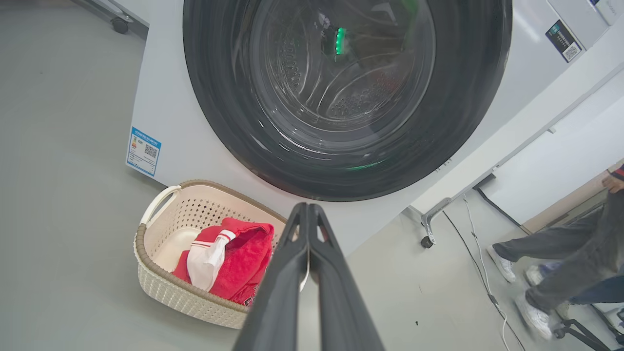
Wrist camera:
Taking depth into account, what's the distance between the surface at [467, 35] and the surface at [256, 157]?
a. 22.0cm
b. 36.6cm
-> b
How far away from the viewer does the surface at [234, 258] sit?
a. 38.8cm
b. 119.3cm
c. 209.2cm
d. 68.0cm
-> a
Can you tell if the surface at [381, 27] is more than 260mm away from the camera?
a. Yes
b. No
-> a
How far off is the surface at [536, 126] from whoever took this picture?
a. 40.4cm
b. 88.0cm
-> b
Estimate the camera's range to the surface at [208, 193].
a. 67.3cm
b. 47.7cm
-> b
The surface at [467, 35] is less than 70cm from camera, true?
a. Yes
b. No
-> a
